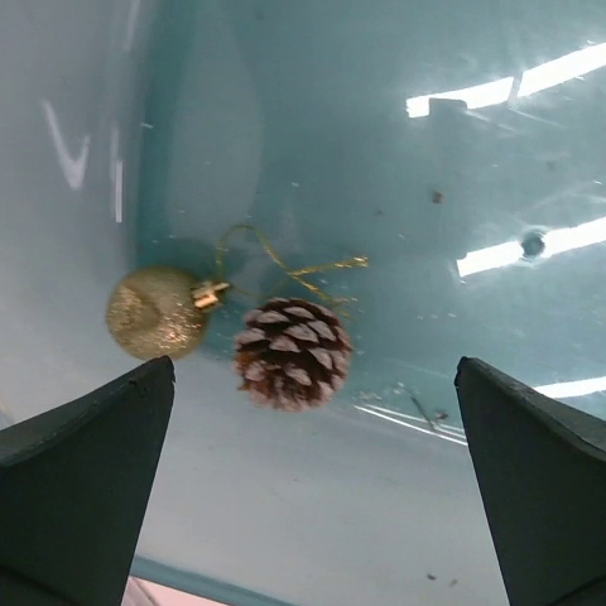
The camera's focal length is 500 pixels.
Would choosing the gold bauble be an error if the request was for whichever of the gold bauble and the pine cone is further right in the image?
yes

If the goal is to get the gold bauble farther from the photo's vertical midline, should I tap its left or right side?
right

